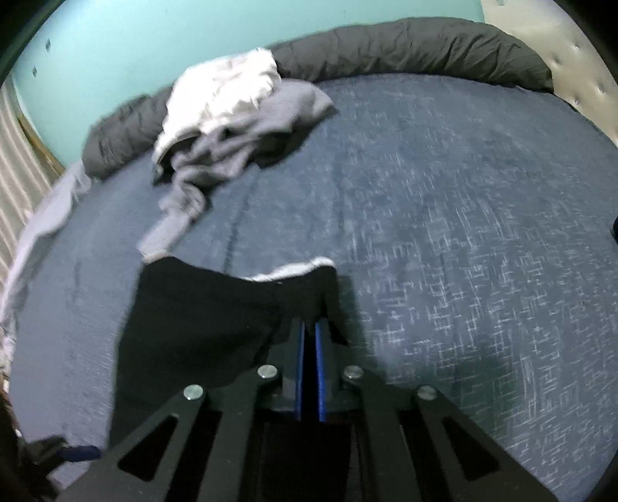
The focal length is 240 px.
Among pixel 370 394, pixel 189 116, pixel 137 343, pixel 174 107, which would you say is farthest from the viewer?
pixel 174 107

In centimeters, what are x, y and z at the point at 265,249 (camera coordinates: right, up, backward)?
(-4.1, 1.6, -22.2)

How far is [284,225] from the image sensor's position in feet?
0.766

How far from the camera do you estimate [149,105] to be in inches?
20.89

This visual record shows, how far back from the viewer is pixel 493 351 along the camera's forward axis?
0.119 m

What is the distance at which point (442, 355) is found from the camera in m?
0.131

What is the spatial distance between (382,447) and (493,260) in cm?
18.0

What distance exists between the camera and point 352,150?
0.937ft

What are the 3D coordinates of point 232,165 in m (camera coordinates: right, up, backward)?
(-0.114, 0.151, -0.319)

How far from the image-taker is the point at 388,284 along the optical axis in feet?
0.560

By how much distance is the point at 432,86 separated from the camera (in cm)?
37.7

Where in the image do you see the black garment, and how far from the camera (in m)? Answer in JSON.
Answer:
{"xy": [201, 321], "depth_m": 0.145}

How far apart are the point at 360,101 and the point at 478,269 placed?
0.412 metres

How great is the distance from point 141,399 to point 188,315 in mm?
86

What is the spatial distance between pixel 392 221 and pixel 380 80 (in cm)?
49.1

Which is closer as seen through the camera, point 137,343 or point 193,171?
point 137,343

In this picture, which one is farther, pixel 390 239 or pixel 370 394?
pixel 390 239

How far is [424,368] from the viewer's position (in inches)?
5.17

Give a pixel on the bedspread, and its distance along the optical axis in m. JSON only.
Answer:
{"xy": [464, 232], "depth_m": 0.173}
